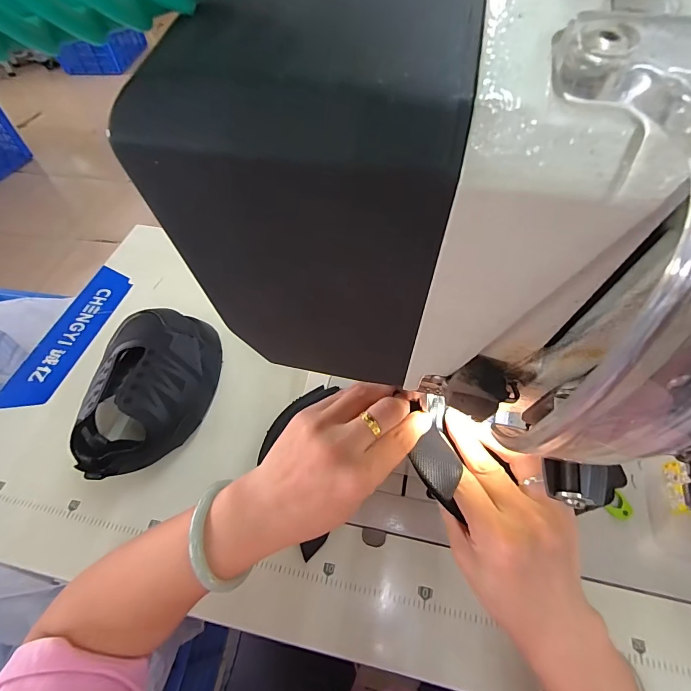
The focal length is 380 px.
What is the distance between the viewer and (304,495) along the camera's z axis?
22.1cm

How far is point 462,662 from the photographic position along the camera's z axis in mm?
342

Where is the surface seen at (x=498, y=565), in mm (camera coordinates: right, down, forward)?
(84, 122, 209)

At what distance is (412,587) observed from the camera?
382mm

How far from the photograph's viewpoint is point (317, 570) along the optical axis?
389mm

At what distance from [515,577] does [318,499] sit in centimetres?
11.5

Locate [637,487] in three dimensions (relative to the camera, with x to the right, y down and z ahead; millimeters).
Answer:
(324, 158, 420)

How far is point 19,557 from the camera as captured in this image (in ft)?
1.342

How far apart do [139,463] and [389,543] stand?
11.05 inches

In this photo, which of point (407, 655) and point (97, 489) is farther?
point (97, 489)

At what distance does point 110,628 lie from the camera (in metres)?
0.253

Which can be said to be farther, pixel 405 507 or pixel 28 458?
pixel 28 458

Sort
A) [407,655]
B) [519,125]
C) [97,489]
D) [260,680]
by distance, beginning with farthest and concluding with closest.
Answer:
[260,680], [97,489], [407,655], [519,125]

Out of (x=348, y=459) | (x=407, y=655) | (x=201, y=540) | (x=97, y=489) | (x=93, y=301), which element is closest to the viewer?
(x=348, y=459)

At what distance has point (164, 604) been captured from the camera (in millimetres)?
262

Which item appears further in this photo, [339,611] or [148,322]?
[148,322]

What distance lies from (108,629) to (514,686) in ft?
1.062

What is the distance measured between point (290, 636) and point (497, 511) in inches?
10.52

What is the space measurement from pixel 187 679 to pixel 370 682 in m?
0.454

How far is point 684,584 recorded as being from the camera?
1.234 ft

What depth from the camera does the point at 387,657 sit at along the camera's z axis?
354 millimetres

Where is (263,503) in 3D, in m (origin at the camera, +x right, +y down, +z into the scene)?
(-0.050, 0.096, 0.230)

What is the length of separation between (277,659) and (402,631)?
9.11 inches
